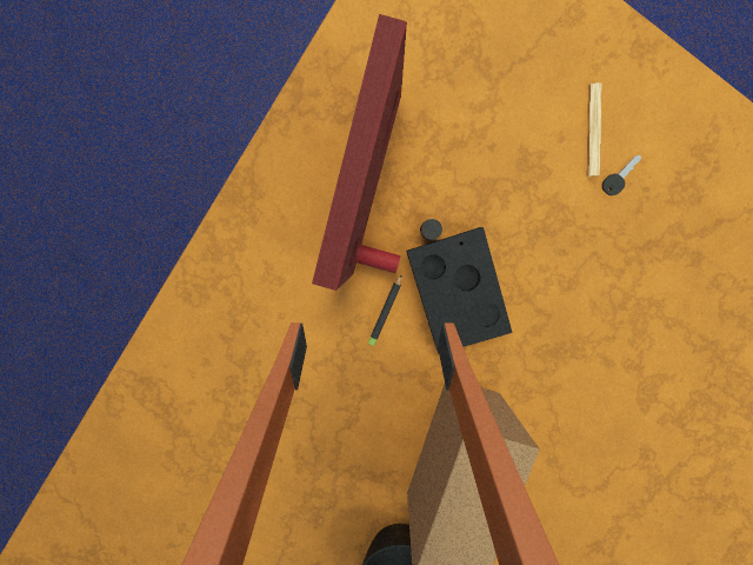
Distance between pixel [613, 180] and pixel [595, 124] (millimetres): 67 millimeters
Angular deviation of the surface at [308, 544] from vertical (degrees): 90 deg
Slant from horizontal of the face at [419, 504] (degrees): 90 deg
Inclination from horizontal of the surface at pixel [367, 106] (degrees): 0 deg
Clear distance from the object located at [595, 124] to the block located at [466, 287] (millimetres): 135 millimeters
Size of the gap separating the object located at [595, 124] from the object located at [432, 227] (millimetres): 178 millimeters
